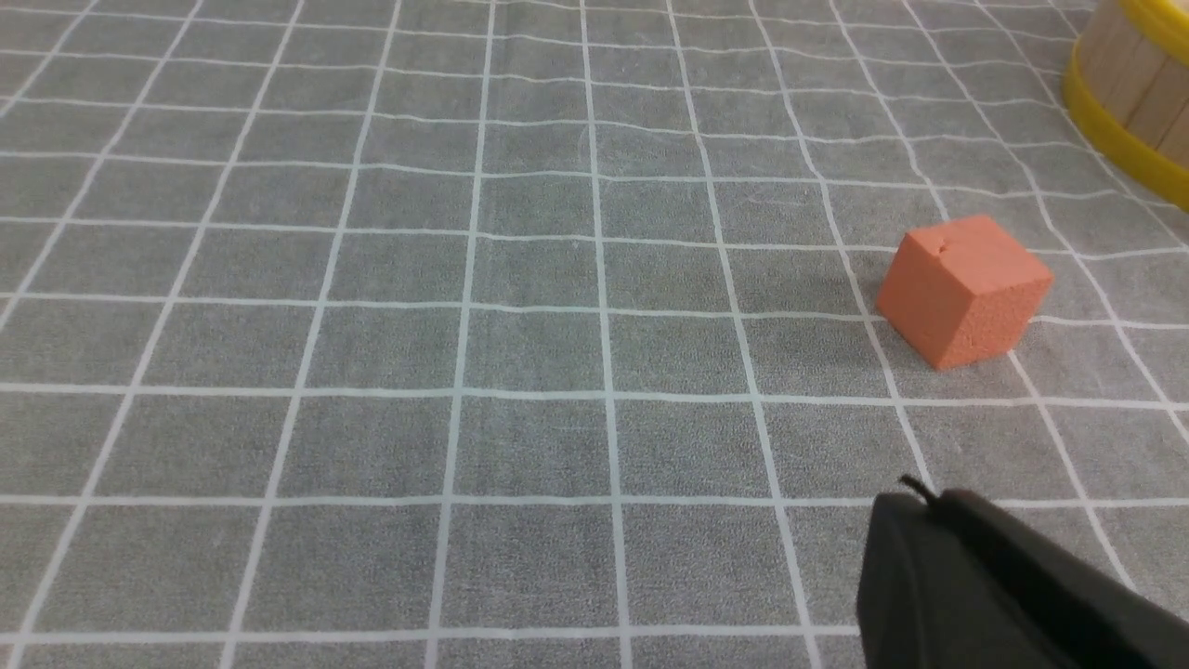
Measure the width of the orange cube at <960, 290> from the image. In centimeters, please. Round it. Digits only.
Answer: 5
